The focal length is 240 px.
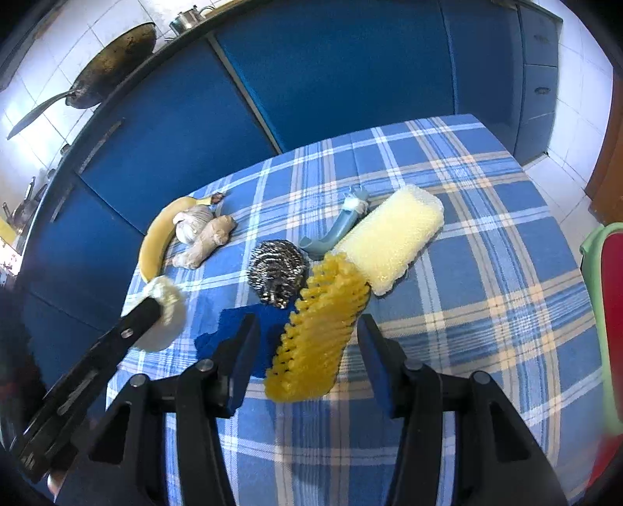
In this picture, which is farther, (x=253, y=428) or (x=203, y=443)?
(x=253, y=428)

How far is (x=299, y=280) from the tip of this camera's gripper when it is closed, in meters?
0.035

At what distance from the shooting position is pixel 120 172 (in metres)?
0.345

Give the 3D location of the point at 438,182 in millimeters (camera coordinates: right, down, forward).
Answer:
(120, -70, 193)

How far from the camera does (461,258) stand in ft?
0.496

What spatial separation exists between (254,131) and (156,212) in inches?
11.00

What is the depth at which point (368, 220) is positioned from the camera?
0.176 m

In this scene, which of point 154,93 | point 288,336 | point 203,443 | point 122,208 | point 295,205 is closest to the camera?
point 203,443

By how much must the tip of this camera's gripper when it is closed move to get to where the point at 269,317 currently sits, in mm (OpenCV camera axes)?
(-27, 2, 18)

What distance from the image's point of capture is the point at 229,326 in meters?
0.139

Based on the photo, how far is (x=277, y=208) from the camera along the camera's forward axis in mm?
250

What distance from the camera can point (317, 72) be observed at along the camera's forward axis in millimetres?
334

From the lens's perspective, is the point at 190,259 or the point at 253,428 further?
the point at 190,259

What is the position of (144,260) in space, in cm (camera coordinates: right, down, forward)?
(-22.6, 0.4, 26.9)

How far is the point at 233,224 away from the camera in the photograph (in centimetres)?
25.5

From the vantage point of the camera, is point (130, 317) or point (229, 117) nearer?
point (130, 317)

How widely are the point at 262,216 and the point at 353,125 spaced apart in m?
0.328

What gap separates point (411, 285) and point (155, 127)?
18.23 inches

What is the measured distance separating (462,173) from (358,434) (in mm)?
237

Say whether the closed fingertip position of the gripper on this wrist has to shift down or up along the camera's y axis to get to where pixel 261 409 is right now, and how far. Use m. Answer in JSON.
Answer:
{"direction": "down", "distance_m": 0.075}

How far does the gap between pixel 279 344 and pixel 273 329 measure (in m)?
0.012

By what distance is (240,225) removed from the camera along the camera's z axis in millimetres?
260

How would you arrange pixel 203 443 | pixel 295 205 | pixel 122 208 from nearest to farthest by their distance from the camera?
1. pixel 203 443
2. pixel 295 205
3. pixel 122 208

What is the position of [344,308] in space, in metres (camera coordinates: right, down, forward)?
(0.020, 0.030, 0.136)

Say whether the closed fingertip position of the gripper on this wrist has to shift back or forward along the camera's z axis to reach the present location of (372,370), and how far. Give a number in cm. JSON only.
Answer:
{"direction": "back", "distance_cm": 3.9}

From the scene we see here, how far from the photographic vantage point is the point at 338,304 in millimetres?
131

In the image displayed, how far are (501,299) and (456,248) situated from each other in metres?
0.053
